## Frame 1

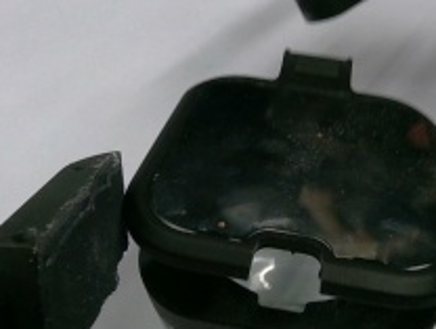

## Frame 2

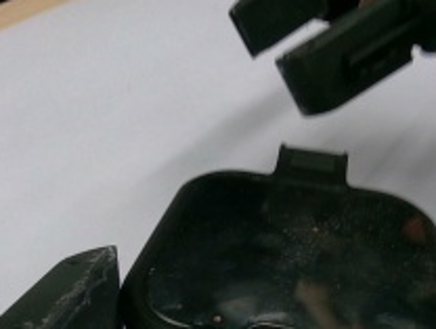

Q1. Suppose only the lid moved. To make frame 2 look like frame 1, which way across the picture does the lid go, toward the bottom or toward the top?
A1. Toward the top.

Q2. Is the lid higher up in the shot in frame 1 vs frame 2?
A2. Yes.

